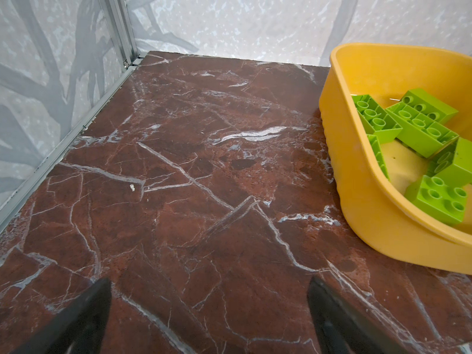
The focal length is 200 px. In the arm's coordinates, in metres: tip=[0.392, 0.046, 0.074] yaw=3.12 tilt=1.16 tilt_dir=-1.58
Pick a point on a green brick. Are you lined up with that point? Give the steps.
Green brick: at (425, 135)
Going straight down, the gripper lands at: (209, 312)
Offset right in the image ≈ 0.230 m
Offset up in the image ≈ 0.142 m
Image right, in the arm's axes = (cos(yaw), sin(yaw)) = (cos(3.12), sin(3.12)) = (-1.000, 0.022)
Image up, in the arm's axes = (-sin(yaw), cos(yaw)) = (-0.022, -1.000)
Move = offset right * image right + offset up * image up = 0.230 * (-1.000, 0.022) + 0.142 * (-0.022, -1.000) = (-0.233, -0.137) m
New position = tip + move = (0.392, 0.046) + (-0.233, -0.137) = (0.159, -0.091) m
Distance to move = sqrt((-0.233)^2 + (-0.137)^2) = 0.270 m
Lined up (within 0.02 m)? 0.270 >= 0.02, so no
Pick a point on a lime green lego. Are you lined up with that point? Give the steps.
Lime green lego: at (441, 199)
Going straight down, the gripper lands at: (209, 312)
Offset right in the image ≈ 0.199 m
Offset up in the image ≈ 0.070 m
Image right, in the arm's axes = (cos(yaw), sin(yaw)) = (cos(3.12), sin(3.12)) = (-1.000, 0.022)
Image up, in the arm's axes = (-sin(yaw), cos(yaw)) = (-0.022, -1.000)
Move = offset right * image right + offset up * image up = 0.199 * (-1.000, 0.022) + 0.070 * (-0.022, -1.000) = (-0.201, -0.066) m
New position = tip + move = (0.392, 0.046) + (-0.201, -0.066) = (0.191, -0.020) m
Distance to move = sqrt((-0.201)^2 + (-0.066)^2) = 0.212 m
Lined up (within 0.02 m)? 0.212 >= 0.02, so no
